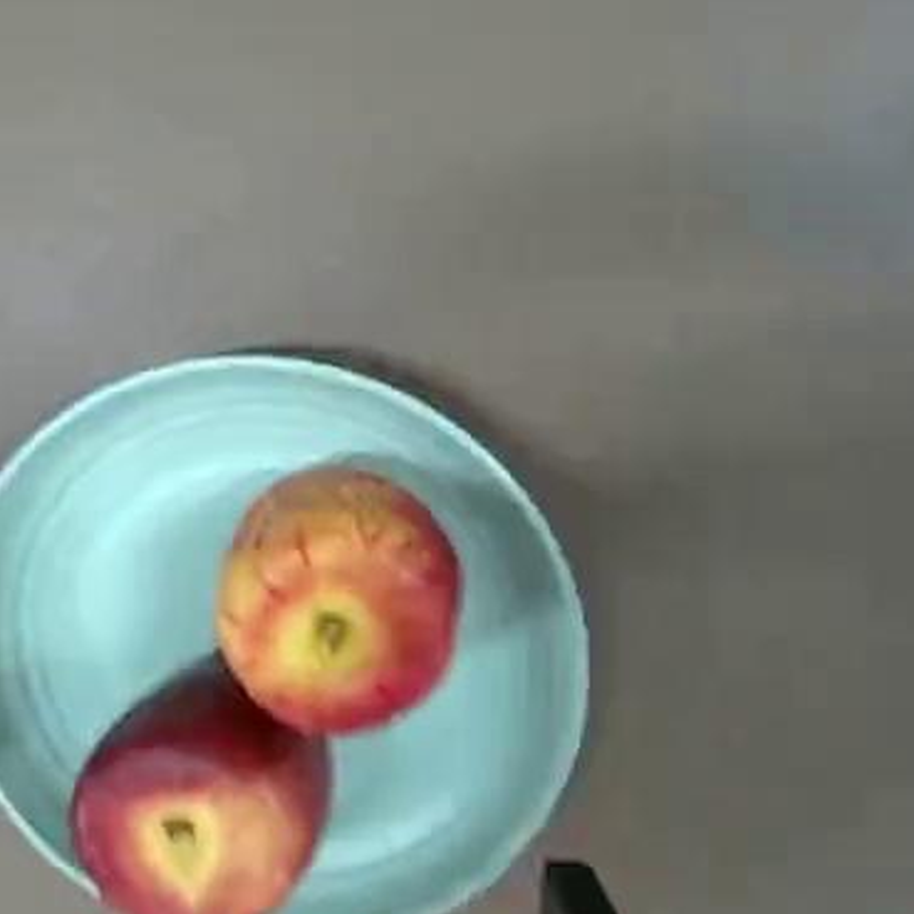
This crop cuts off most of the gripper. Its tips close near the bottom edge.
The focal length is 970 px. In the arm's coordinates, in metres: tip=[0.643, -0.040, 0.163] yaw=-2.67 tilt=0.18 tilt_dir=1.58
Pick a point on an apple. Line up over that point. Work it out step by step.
Apple: at (343, 568)
Going straight down, the gripper lands at: (320, 654)
Gap right in the picture ≈ 0.005 m
Gap up in the picture ≈ 0.023 m
Picture right, in the arm's axes = (cos(yaw), sin(yaw)) = (cos(-2.67), sin(-2.67)) = (-0.891, -0.454)
Picture up, in the arm's axes = (-sin(yaw), cos(yaw)) = (0.454, -0.891)
Move = gap right · picture right + gap up · picture up = 0.005 · (-0.891, -0.454) + 0.023 · (0.454, -0.891) = (0.006, -0.023) m
New position = tip + move = (0.643, -0.040) + (0.006, -0.023) = (0.649, -0.063) m
Length of the move = √(0.006² + (-0.023)²) = 0.024 m
Lined up to begin with (within 0.02 m)? 0.024 ≥ 0.02, so no
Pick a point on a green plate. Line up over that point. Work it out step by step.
Green plate: at (95, 543)
Going straight down, the gripper lands at: (320, 654)
Gap right in the picture ≈ -0.078 m
Gap up in the picture ≈ 0.012 m
Picture right, in the arm's axes = (cos(yaw), sin(yaw)) = (cos(-2.67), sin(-2.67)) = (-0.891, -0.454)
Picture up, in the arm's axes = (-sin(yaw), cos(yaw)) = (0.454, -0.891)
Move = gap right · picture right + gap up · picture up = -0.078 · (-0.891, -0.454) + 0.012 · (0.454, -0.891) = (0.075, 0.025) m
New position = tip + move = (0.643, -0.040) + (0.075, 0.025) = (0.718, -0.015) m
Length of the move = √(0.075² + 0.025²) = 0.079 m
Lined up to begin with (within 0.02 m)? 0.079 ≥ 0.02, so no
